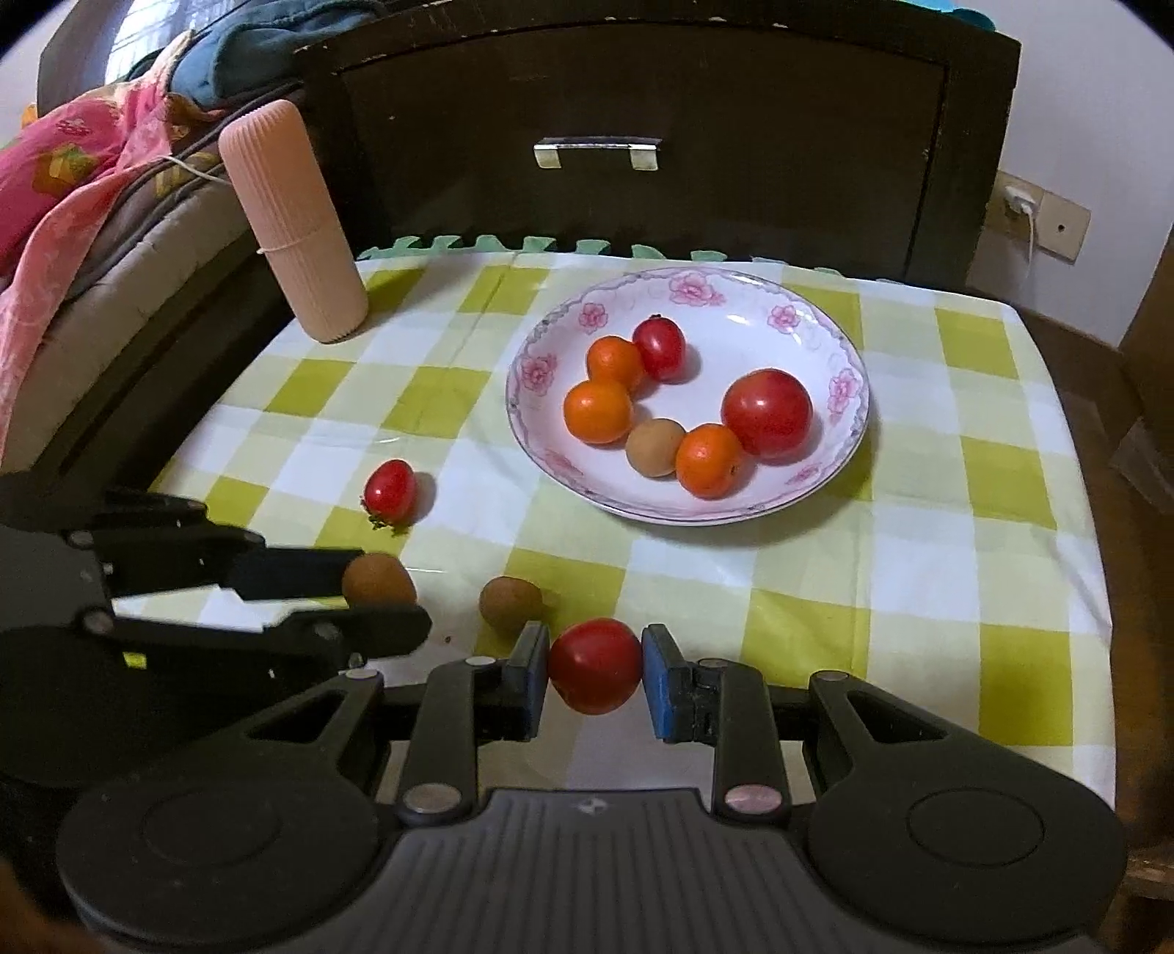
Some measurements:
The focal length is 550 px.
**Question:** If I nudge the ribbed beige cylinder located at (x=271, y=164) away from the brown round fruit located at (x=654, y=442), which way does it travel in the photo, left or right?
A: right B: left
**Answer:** B

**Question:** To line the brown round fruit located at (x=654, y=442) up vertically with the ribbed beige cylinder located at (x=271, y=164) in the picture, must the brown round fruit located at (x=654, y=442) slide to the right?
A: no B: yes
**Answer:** A

